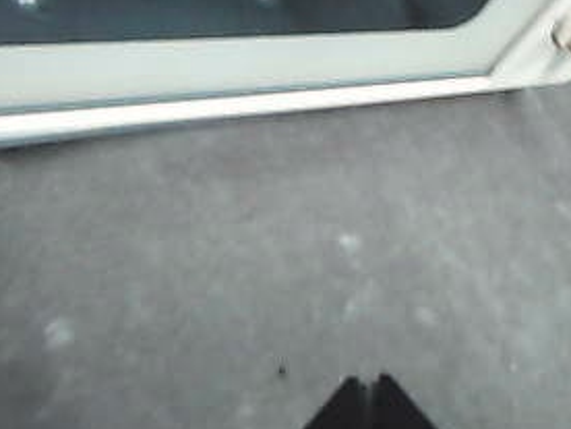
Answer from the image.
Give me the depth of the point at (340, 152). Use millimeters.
roughly 419mm
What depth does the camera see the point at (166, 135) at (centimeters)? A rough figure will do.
roughly 39cm
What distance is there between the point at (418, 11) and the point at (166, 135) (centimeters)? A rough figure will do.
roughly 11cm
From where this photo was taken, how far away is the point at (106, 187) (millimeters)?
roughly 363mm
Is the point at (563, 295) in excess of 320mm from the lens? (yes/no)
yes
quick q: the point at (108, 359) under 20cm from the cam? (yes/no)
no
